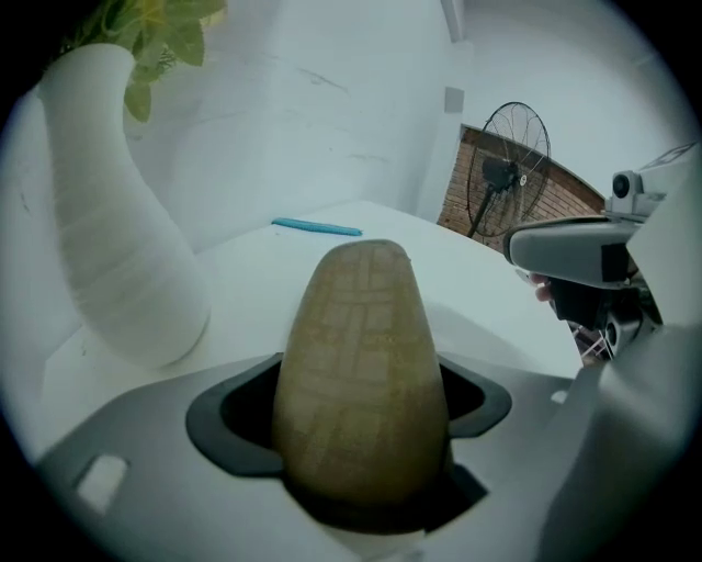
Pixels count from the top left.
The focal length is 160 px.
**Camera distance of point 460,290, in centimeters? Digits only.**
19.6

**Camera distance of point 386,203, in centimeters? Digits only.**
68.6

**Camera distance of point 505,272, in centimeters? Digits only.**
26.2

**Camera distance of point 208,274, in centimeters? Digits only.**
15.6

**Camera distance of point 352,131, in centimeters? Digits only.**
31.9

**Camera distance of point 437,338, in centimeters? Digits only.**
13.4

